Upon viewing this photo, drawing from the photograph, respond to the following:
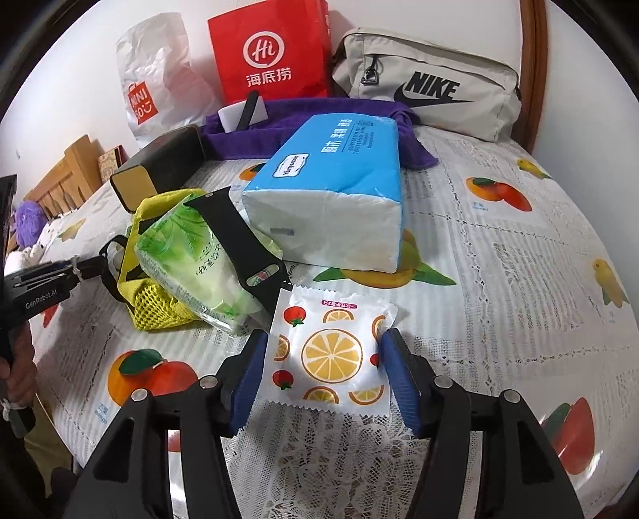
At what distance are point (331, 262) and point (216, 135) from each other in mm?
262

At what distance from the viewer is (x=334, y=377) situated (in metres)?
0.108

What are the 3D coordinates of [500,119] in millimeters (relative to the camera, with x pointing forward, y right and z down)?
(301, 324, -281)

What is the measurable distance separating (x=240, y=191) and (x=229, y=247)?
0.435ft

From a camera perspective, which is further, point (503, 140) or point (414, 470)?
point (503, 140)

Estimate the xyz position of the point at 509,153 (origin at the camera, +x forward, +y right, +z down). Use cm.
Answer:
(29.8, 31.9, -20.3)

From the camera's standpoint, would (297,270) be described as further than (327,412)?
Yes

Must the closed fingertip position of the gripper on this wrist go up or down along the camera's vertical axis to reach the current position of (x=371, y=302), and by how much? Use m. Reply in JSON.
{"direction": "up", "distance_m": 0.021}

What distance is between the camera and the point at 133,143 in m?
0.588

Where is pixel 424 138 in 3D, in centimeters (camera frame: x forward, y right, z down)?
(30.4, 14.7, -19.6)

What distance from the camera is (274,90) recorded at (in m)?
0.393

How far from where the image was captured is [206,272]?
117mm

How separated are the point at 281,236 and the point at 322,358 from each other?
7.5 centimetres

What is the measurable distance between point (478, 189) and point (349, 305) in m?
0.201

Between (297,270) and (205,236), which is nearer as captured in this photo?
(205,236)

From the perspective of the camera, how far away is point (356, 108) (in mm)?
367

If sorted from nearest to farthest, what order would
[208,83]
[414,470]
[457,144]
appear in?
[414,470]
[457,144]
[208,83]

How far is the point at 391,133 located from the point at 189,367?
214 mm

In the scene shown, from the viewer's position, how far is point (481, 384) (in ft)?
0.321

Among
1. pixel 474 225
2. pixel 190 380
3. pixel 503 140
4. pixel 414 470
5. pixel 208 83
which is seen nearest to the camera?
pixel 414 470

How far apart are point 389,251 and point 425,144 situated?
0.246m

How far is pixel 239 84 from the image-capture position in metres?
0.385

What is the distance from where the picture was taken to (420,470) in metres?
0.076

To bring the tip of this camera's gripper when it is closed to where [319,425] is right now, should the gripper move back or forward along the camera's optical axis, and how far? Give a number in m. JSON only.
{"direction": "back", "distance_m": 0.033}

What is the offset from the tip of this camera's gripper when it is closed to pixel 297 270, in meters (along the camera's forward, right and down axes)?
(0.027, -0.018, -0.037)

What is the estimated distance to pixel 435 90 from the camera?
0.980 ft

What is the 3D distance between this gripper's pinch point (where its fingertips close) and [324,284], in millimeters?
34
